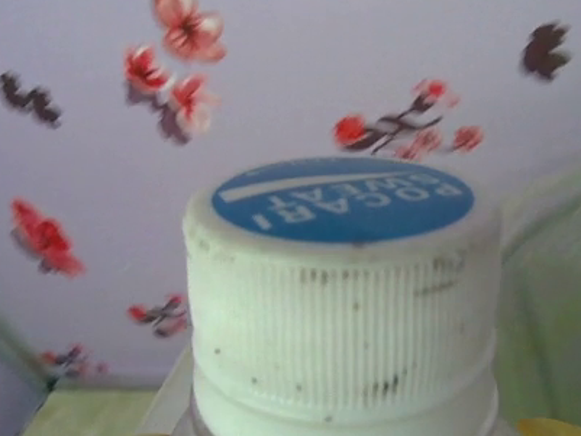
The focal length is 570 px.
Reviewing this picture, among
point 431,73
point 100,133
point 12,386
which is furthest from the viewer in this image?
point 12,386

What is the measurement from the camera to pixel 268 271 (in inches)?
2.56

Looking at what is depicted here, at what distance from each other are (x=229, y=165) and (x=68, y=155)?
18.1 centimetres

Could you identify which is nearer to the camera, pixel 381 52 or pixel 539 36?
pixel 539 36

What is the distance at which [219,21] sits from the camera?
0.458 meters

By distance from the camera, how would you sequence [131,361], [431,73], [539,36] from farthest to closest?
[131,361] > [431,73] > [539,36]

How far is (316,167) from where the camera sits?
9.5 centimetres

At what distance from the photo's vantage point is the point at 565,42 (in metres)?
0.382

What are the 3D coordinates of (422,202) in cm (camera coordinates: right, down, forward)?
(1.8, -0.2, 7.7)

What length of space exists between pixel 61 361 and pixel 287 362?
902 millimetres

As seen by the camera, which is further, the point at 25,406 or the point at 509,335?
the point at 25,406

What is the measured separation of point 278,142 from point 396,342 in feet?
1.486

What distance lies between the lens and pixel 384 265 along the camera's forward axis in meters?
0.063

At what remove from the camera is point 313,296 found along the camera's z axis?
6.4 centimetres

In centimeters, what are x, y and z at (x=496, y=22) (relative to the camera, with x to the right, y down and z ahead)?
(14.5, -13.8, 39.0)

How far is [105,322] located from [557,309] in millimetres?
610

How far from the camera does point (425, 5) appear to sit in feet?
1.310

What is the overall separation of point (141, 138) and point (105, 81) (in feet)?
0.199

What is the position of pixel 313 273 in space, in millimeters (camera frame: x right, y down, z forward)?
(3, 6, 63)

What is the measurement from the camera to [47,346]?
862 mm

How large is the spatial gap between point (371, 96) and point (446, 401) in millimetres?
407

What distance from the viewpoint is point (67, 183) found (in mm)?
627

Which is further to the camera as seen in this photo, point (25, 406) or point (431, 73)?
point (25, 406)
